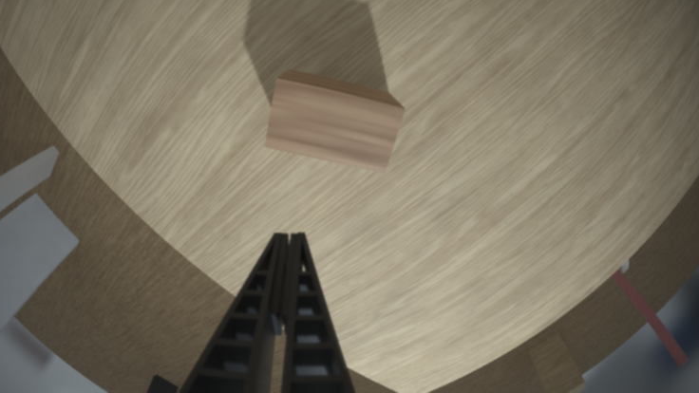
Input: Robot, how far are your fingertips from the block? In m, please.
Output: 0.067 m
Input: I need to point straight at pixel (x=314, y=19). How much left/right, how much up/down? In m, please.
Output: 0.008 m to the right; 0.076 m up
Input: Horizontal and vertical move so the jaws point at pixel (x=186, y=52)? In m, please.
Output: 0.073 m to the left; 0.060 m up
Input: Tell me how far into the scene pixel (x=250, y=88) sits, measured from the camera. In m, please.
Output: 0.184 m
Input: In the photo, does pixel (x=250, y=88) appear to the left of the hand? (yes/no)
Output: yes
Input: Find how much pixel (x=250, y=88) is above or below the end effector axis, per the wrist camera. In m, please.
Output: 0.035 m up
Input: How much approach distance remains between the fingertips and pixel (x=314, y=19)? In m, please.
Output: 0.103 m
